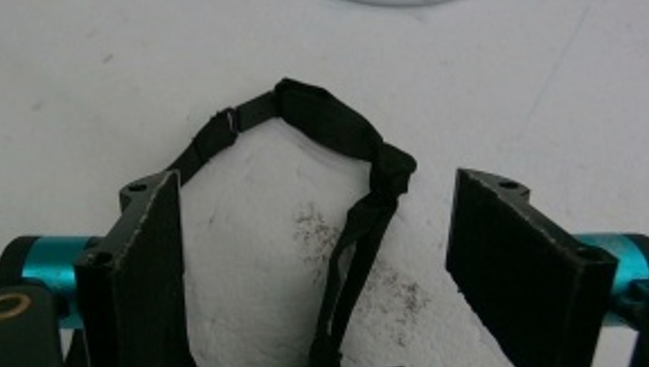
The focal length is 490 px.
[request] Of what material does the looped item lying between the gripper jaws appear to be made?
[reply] It appears to be made of fabric.
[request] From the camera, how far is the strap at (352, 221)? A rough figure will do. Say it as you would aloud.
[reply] Seventeen centimetres
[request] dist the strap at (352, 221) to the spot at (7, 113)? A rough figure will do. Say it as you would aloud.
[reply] Thirteen centimetres
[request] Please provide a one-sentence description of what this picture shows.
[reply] A black, strap-like item with a knotted or bunched section lies in a loop on a white, slightly marked surface, between two dark gripper jaws with teal fittings.
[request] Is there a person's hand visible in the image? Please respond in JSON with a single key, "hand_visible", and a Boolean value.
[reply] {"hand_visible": false}
